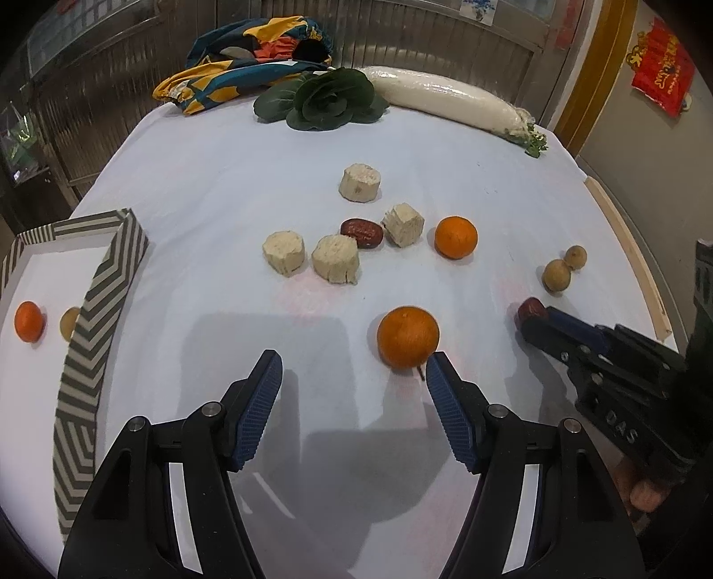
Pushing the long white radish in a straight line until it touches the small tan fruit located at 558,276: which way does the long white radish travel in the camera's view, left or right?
right
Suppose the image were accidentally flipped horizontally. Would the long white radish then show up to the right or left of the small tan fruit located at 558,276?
right
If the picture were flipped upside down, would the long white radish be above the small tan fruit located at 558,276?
no
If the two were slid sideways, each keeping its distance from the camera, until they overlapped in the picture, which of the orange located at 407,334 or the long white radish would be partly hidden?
the long white radish
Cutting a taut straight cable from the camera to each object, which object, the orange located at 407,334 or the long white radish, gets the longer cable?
the long white radish
